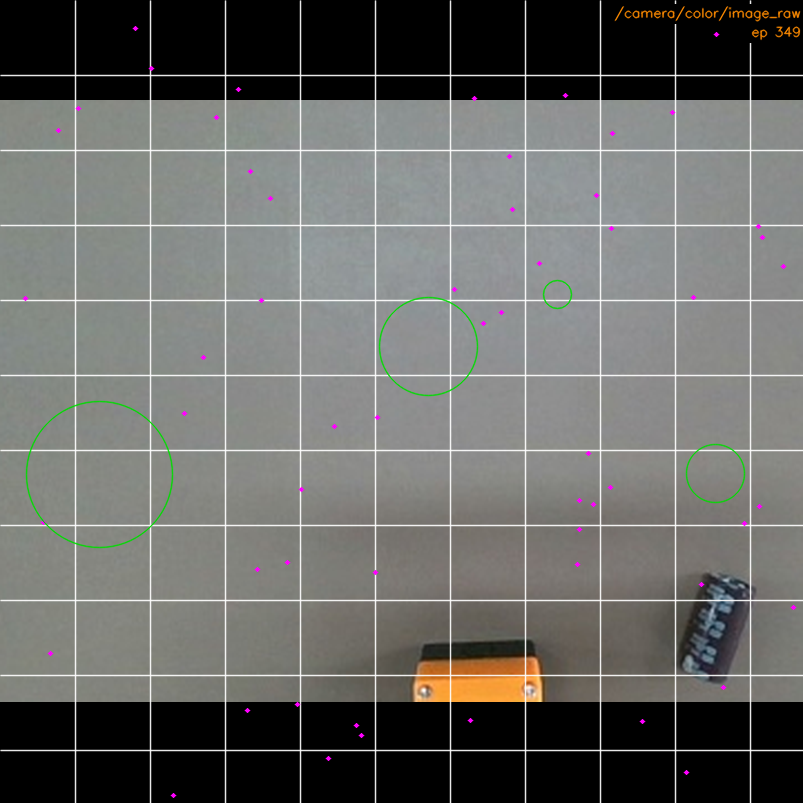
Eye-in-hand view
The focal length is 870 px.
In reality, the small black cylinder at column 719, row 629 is 3.2 cm wide.
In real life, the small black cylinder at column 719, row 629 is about 6.6 cm long.
